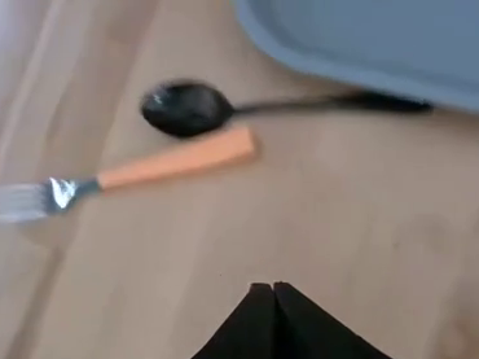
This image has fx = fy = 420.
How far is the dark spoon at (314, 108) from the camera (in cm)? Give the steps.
True size: about 17.4 cm
Opposite edges: (141, 108), (429, 108)
Size in pixels = 429 - 141 = 288 px
Depth = focal length * true size / size in pixels = 420 * 17.4 / 288 = 25.4 cm
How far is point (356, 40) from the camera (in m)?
0.246
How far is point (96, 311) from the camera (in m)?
0.278
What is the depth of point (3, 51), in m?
0.330
